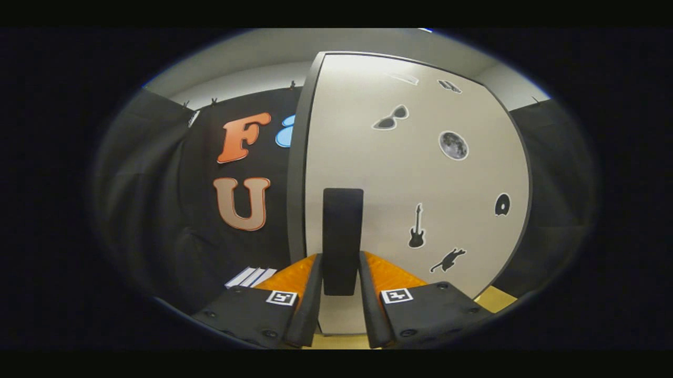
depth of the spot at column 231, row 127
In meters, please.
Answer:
0.760 m
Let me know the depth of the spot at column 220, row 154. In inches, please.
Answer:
30.2 in
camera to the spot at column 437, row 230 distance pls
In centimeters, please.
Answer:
16.3 cm
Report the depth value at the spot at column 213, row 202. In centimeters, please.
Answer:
75.6 cm
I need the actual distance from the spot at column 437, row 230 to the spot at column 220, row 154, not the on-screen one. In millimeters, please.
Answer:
1030 mm
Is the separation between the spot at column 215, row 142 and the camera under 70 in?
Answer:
Yep
